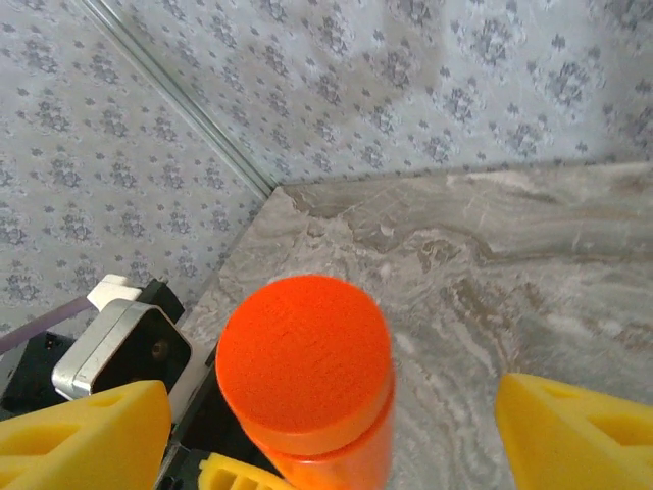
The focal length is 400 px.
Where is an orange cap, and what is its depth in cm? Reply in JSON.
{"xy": [304, 359], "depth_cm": 10.7}
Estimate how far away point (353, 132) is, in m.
0.61
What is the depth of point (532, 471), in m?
0.08
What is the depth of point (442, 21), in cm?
40.6
